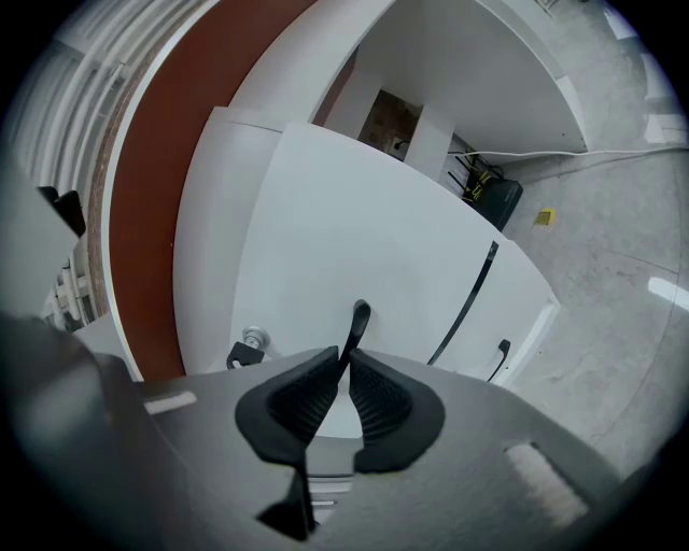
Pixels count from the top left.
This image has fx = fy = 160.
<question>Does pixel column 341, row 117 or pixel column 482, row 191 sit farther from the camera?
a) pixel column 482, row 191 b) pixel column 341, row 117</question>
<answer>a</answer>
<question>Does pixel column 430, row 132 or pixel column 426, row 372 sit farther from the camera?
a) pixel column 426, row 372 b) pixel column 430, row 132</question>
<answer>b</answer>
<question>distance from camera to pixel column 370, row 143?
a) 531 mm b) 1161 mm c) 243 mm</question>
<answer>a</answer>
<question>Distance between pixel column 482, row 191 and pixel column 370, row 143 please
a) 340 mm b) 1327 mm c) 536 mm d) 843 mm</question>
<answer>c</answer>
